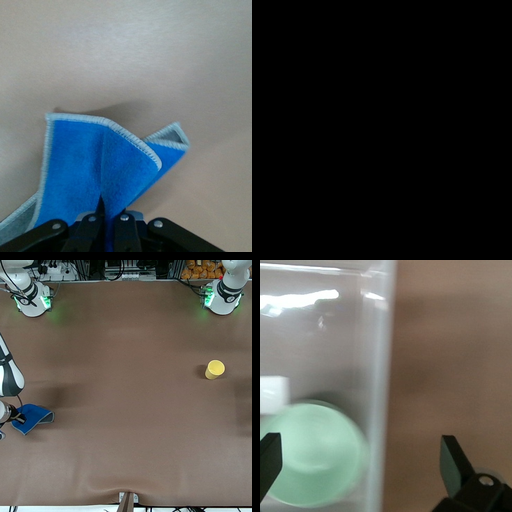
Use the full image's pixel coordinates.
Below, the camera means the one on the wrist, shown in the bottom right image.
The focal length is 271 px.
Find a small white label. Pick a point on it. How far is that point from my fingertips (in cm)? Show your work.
Where the fingertips would meet: at (362, 450), depth ≈ 16.4 cm
Small white label: at (269, 392), depth ≈ 32.1 cm
Ahead = object depth − fingertip depth = 32.1 − 16.4 = 15.7 cm
Right of the fingertips ≈ -12.1 cm
Down from the fingertips ≈ -0.9 cm
Total distance = √(ahead² + right² + down²) = √(15.7² + (-12.1)² + (-0.9)²) = 19.8 cm
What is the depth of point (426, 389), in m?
0.342
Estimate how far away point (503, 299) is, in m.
0.336
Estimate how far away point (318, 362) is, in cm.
32.2
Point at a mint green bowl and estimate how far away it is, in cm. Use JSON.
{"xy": [311, 456], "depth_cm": 33.5}
